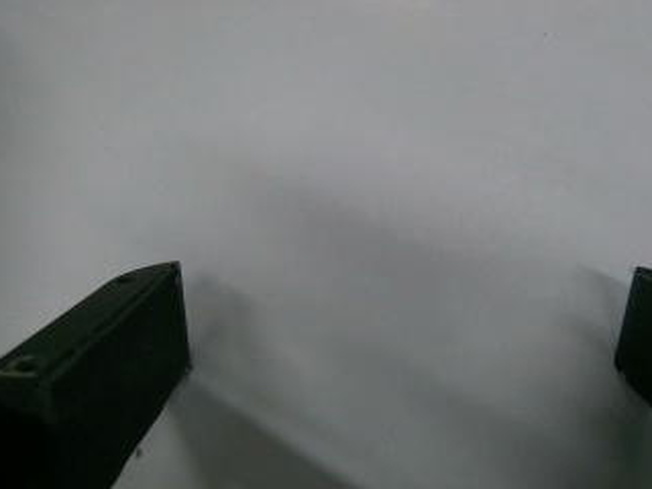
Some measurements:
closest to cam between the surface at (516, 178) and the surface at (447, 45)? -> the surface at (516, 178)
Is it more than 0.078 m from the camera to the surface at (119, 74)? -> yes
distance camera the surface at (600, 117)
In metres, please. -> 0.125 m
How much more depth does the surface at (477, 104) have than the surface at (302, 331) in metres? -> 0.022 m
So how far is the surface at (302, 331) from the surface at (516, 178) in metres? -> 0.069 m
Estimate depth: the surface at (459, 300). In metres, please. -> 0.107 m
